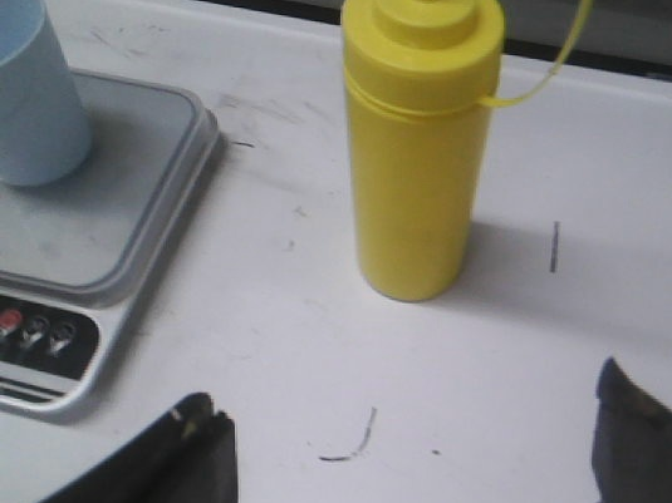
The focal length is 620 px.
### If the hand sits mid-frame, which side of it, left or right, has less room to spare because of the scale at pixel 84,235?
A: right B: left
B: left

### If the left and right halves of the photo were swapped, would the cup end up in the left half?
A: no B: yes
A: no

### Would an on-camera flash light the bottle at pixel 422,37 more strongly than the cup?
A: no B: yes
B: yes

### Gripper's trailing side when heading for the cup, camera view: left or right?
A: left B: right
B: right

### A robot ignoring depth compares the image sizes of the cup and the bottle at pixel 422,37. Would it underestimate or overestimate the true size of the bottle at pixel 422,37 relative to the cup?
A: overestimate B: underestimate
A: overestimate

